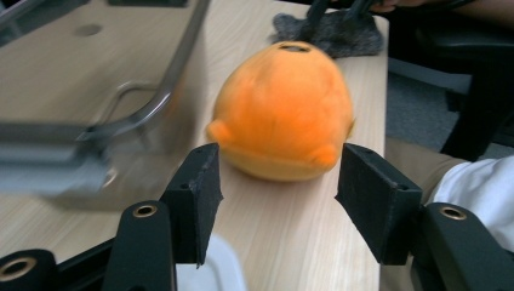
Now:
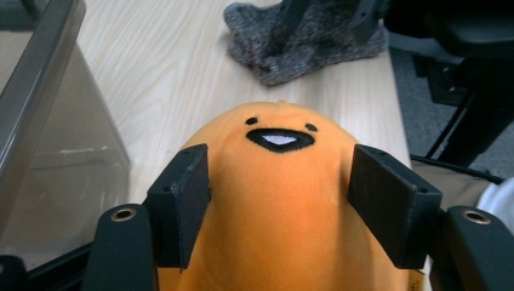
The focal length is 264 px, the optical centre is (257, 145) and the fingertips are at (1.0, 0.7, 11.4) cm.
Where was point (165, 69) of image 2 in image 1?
[231, 50]
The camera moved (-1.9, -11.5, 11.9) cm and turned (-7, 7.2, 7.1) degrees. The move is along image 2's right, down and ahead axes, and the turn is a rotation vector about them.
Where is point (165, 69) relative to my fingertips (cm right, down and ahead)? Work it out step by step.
Match in image 1: (231, 50)
Lens distortion: small
With the camera's turn undone = (231, 50) rotated by (7, -7.2, -7.1) degrees = (180, 15)
Disparity in y = 15 - 69 = -54 px
Pixels from centre = 15 - 145 = -130 px
Depth = (focal length * move down - pixels from centre * move ahead) / disparity = (264 * (-11.5) - (-130) * 11.9) / (-54) = (-3036 - (-1547)) / (-54) = -1489 / (-54) = 27.6 cm
Right of the camera = (x - centre x) * depth / focal length = (165 - 257) * 27.6 / 264 = -9.6 cm
Down from the camera = (y - centre y) * depth / focal length = (69 - 145) * 27.6 / 264 = -7.9 cm
From the fingertips = (right, down, depth) - fingertips = (-9.6, -7.9, 27.6) - (1.0, 0.7, 11.4) = (-10.6, -8.6, 16.2) cm
Would the fingertips close on that exact spot? no
